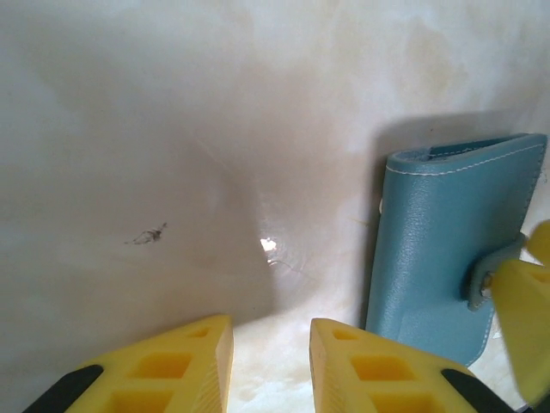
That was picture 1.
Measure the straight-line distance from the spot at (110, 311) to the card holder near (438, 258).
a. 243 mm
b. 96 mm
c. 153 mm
b.
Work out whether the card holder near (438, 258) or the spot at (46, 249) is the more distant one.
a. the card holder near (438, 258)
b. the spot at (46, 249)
a.
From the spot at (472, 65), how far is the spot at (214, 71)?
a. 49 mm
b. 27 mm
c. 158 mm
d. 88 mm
d.
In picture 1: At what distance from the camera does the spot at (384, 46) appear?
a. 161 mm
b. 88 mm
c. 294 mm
b.
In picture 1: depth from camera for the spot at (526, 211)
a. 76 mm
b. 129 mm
b.
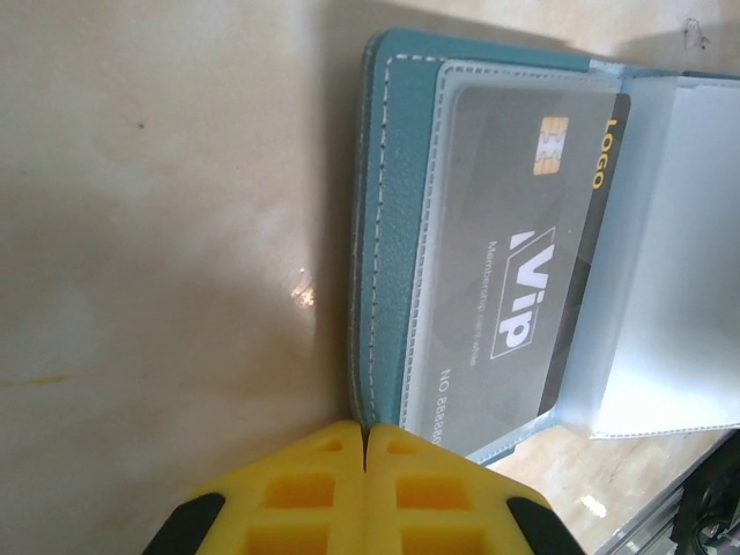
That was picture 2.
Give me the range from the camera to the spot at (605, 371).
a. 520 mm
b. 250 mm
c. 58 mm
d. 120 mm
d.
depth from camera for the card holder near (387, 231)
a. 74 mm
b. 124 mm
a.
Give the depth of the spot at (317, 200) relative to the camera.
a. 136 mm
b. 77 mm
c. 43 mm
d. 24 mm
b.
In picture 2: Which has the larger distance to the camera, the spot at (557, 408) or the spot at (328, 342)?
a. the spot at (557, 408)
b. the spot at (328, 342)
a.
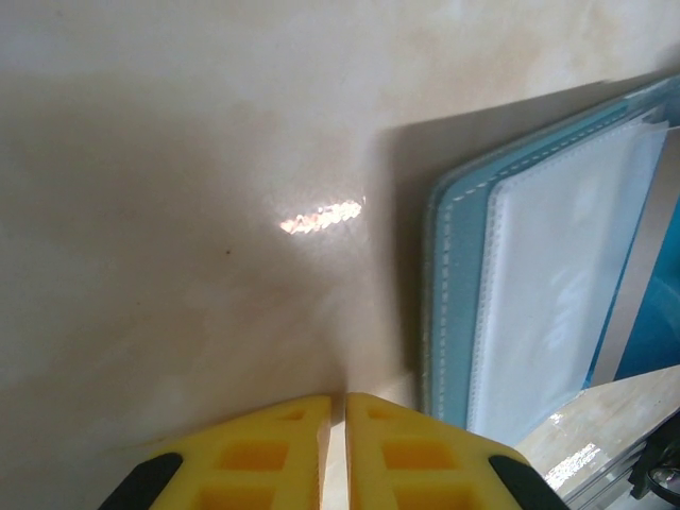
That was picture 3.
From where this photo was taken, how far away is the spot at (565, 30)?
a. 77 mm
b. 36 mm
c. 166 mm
a.
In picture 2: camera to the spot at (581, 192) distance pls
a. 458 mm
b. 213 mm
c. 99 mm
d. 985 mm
c.
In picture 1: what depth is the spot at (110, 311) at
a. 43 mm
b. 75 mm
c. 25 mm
b.
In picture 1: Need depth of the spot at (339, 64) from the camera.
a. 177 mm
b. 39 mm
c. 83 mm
c.
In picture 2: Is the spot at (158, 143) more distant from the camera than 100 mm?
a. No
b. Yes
a.
